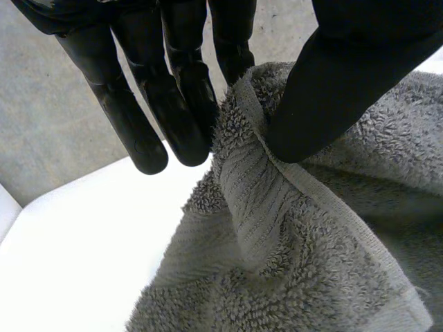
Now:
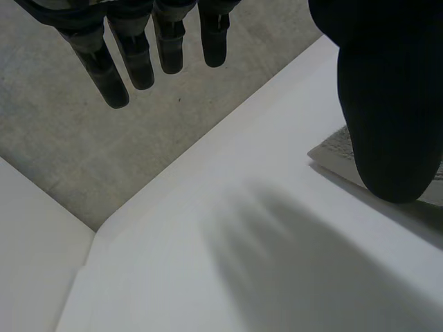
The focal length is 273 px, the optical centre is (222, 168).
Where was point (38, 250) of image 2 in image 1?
out of view
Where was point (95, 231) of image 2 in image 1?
[22, 206]
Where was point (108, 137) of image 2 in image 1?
[63, 115]
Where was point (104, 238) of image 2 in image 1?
[30, 219]
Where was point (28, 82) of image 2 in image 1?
out of view
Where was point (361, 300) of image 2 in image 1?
out of view
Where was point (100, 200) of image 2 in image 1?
[36, 175]
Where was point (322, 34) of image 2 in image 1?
hidden
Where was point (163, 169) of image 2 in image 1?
[113, 161]
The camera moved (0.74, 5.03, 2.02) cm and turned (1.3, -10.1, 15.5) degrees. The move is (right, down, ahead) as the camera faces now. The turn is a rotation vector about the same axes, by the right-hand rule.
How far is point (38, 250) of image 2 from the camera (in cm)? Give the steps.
Same point in image 1: out of view, so can't triangulate
Depth by eye ≈ 45.3 cm
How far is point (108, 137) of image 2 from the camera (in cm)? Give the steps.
Same point in image 1: (63, 115)
Lens distortion: small
With the camera's turn undone = (63, 115) rotated by (-1.3, 10.1, -15.5) degrees = (115, 160)
Shift in y = 160 − 137 = 23 px
Pixels from centre = 160 − 168 = -8 px
Depth = (focal length × move down − pixels from centre × move ahead) / shift = (273 × 5.03 − (-8) × 2.02) / 23 = (1373.19 − (-16.16)) / 23 = 1389.35 / 23 = 60.4 cm
